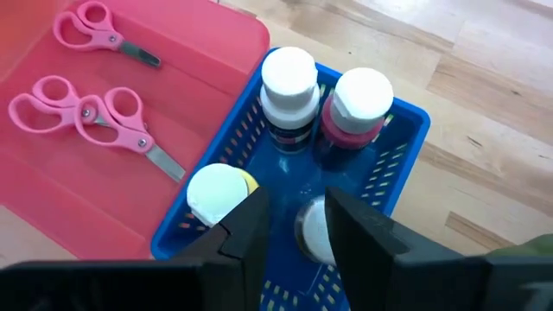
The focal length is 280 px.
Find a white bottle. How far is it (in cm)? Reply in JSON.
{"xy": [290, 92], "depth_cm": 13.1}
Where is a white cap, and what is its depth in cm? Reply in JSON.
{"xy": [364, 92], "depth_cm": 12.8}
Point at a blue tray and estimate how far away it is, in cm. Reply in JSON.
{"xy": [302, 286], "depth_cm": 20.1}
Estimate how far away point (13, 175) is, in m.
0.24
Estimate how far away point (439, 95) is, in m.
0.24
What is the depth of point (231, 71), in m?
0.26
